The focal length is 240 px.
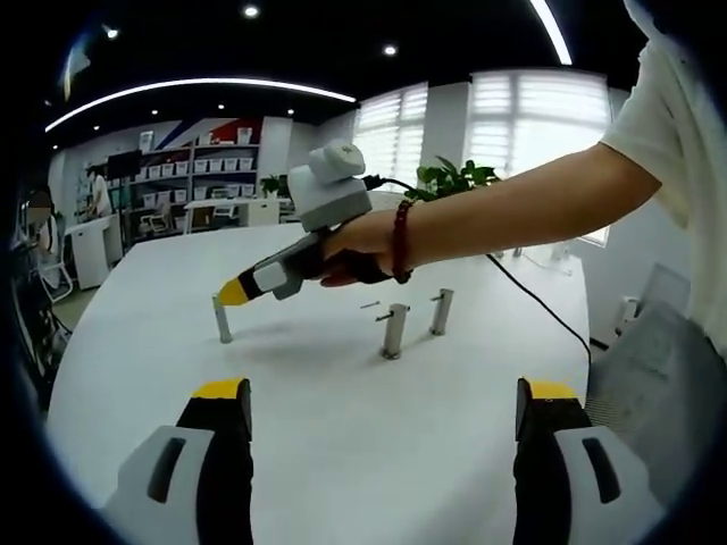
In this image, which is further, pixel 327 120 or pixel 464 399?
pixel 327 120

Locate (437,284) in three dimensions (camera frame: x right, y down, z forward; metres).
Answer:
(0.127, 0.016, 0.522)

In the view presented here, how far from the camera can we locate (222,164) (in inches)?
143.37

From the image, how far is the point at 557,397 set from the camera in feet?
0.233

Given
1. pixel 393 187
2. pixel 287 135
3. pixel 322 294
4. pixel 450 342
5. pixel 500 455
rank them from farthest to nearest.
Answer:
pixel 287 135, pixel 393 187, pixel 322 294, pixel 450 342, pixel 500 455

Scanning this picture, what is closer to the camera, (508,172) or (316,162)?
(316,162)

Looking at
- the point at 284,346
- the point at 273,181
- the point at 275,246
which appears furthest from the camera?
the point at 273,181

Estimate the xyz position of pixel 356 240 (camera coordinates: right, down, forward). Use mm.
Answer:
(-20, -30, 195)

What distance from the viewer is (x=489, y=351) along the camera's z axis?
298 mm

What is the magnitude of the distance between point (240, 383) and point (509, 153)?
2821 mm

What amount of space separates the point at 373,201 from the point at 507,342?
362.5 cm

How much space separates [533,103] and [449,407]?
116.04 inches

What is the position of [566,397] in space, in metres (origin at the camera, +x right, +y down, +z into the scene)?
(0.078, 0.051, 0.069)

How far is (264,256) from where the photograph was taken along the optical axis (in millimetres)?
577

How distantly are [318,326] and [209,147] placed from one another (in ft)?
16.917

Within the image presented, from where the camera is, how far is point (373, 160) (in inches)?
143.92

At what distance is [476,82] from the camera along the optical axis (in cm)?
208.3

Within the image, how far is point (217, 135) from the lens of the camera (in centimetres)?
347.8

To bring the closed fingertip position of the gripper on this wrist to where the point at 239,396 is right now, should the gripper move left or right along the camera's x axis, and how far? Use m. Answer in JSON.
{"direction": "left", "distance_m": 0.060}

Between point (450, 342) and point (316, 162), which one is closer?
point (316, 162)

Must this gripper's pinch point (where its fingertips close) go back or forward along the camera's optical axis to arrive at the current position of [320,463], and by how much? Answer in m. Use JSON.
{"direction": "forward", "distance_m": 0.022}

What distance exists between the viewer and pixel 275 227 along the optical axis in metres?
0.948

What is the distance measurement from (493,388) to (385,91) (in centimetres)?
440.8

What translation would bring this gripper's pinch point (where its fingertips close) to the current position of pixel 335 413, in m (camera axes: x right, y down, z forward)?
(-0.043, 0.064, 0.072)

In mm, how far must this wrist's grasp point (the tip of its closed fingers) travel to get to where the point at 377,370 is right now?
143

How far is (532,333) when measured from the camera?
1.147 feet

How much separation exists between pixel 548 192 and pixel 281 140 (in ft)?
18.502
